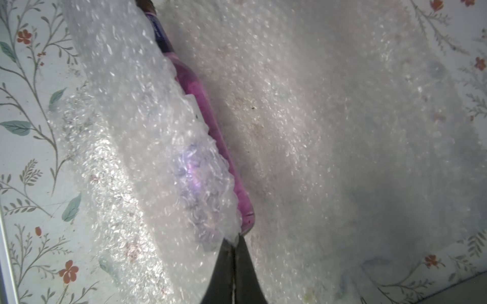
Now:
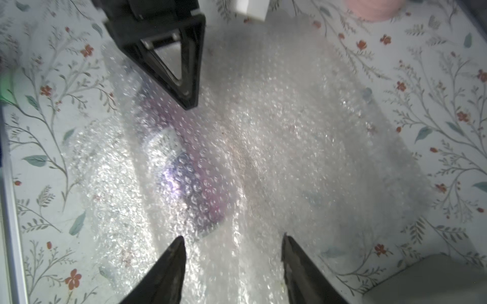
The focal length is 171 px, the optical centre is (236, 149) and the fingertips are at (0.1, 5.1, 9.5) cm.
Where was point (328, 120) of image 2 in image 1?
[388, 101]
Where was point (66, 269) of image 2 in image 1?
[59, 259]
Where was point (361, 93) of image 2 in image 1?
[431, 69]
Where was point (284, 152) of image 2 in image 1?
[329, 137]
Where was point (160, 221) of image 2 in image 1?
[173, 213]
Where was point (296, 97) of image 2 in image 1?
[349, 68]
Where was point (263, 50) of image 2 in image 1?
[310, 1]
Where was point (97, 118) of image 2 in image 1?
[92, 78]
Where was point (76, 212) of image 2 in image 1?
[69, 195]
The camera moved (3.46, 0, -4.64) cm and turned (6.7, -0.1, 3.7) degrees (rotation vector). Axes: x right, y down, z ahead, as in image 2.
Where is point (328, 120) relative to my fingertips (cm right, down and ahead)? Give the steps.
In image 1: (388, 101)
Lens distortion: small
With the camera's turn undone = (388, 101) rotated by (-6.7, 0.1, -3.7) degrees = (382, 113)
Shift in x = 382 − 328 = 54 px
Pixels from centre = 382 − 236 = 146 px
Depth = (focal length × move right − pixels from centre × move ahead) / shift = (171 × 3.46 − 146 × (-4.64)) / 54 = (591.66 − (-677.44)) / 54 = 1269.1 / 54 = 23.5 cm
Right of the camera ≈ 12.7 cm
Down from the camera ≈ -3.7 cm
From the fingertips = (right, down, depth) − fingertips = (12.7, -3.7, 23.5) − (0.1, 5.1, 9.5) = (12.6, -8.8, 14.0) cm
Between the fingers? no
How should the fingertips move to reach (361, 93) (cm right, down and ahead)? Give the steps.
In image 1: (431, 69)
Lens distortion: small
With the camera's turn undone = (431, 69) rotated by (-6.7, 0.1, -3.7) degrees = (417, 80)
Shift in x = 417 − 361 = 56 px
Pixels from centre = 417 − 236 = 181 px
Depth = (focal length × move right − pixels from centre × move ahead) / shift = (171 × 3.46 − 181 × (-4.64)) / 56 = (591.66 − (-839.84)) / 56 = 1431.5 / 56 = 25.6 cm
Right of the camera ≈ 18.9 cm
Down from the camera ≈ -7.8 cm
From the fingertips = (right, down, depth) − fingertips = (18.9, -7.8, 25.6) − (0.1, 5.1, 9.5) = (18.8, -12.9, 16.1) cm
Between the fingers? no
